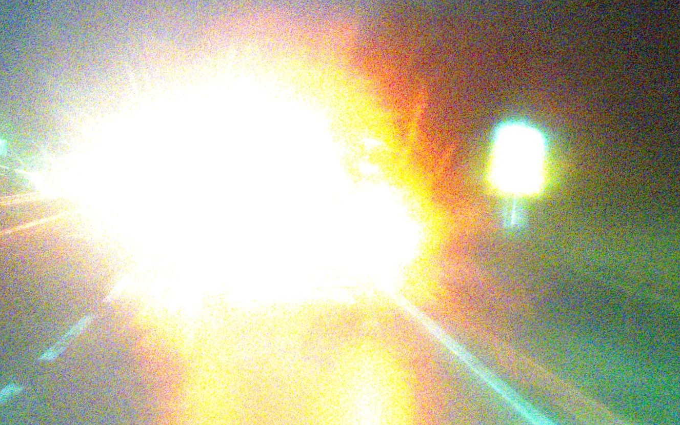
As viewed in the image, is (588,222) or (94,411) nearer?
(94,411)

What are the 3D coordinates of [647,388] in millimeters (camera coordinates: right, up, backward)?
(2094, -1191, -11998)

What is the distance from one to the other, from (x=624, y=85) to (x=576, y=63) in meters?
1.31

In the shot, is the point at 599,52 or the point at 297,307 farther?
the point at 599,52

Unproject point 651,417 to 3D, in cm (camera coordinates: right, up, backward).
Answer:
(179, -117, -1013)

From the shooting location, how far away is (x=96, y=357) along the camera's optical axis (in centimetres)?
1428

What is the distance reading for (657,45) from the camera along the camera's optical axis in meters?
39.3

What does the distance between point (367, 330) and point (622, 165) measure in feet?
80.2

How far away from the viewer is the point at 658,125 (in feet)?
129

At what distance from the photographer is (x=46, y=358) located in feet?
46.3

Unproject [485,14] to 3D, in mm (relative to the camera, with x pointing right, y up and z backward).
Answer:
(3312, 4477, -39934)

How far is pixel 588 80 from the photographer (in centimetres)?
3988

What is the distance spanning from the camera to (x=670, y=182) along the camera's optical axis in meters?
37.2

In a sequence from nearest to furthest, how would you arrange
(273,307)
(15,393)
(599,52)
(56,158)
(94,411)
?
(94,411), (15,393), (273,307), (599,52), (56,158)

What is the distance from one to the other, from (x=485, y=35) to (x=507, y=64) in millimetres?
834

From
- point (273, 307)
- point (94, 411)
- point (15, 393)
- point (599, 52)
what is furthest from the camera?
point (599, 52)

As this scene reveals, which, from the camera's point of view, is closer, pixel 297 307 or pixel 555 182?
pixel 297 307

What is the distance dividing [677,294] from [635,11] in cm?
1920

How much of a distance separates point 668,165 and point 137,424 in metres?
30.2

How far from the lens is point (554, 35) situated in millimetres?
39907

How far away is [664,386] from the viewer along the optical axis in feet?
38.7

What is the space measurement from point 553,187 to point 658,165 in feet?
8.63

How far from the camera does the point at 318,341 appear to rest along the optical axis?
1652cm
